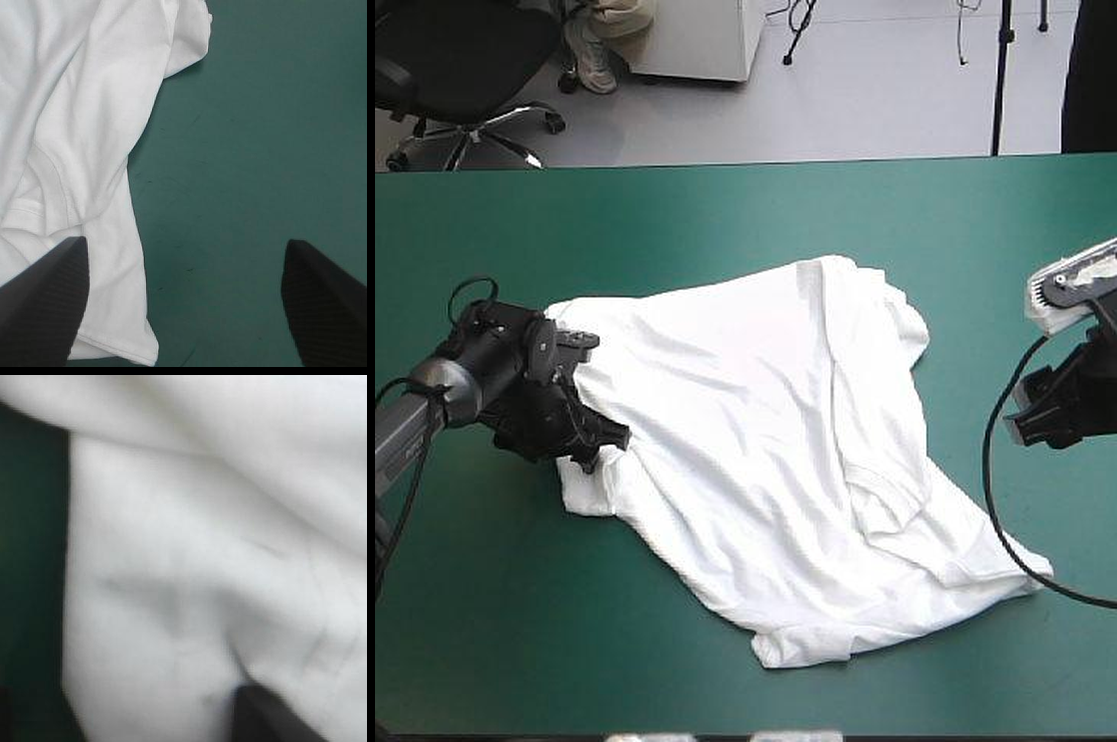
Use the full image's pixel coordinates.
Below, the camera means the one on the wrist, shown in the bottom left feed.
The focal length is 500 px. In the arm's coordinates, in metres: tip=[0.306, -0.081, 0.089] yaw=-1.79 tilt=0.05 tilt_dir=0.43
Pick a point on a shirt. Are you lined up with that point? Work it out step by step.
Shirt: pixel (206, 576)
Going straight down, the gripper lands at: (128, 721)
Gap right in the image ≈ 0.018 m
Gap up in the image ≈ 0.036 m
Image right, in the arm's axes = (cos(yaw), sin(yaw)) = (cos(-1.79), sin(-1.79)) = (-0.217, -0.976)
Image up, in the arm's axes = (-sin(yaw), cos(yaw)) = (0.976, -0.217)
Move = gap right · image right + gap up · image up = 0.018 · (-0.217, -0.976) + 0.036 · (0.976, -0.217) = (0.031, -0.025) m
Goal = tip + move = (0.306, -0.081) + (0.031, -0.025) = (0.337, -0.106) m
Distance to move = √(0.031² + (-0.025)²) = 0.040 m
Lined up (within 0.02 m)? 0.040 ≥ 0.02, so no
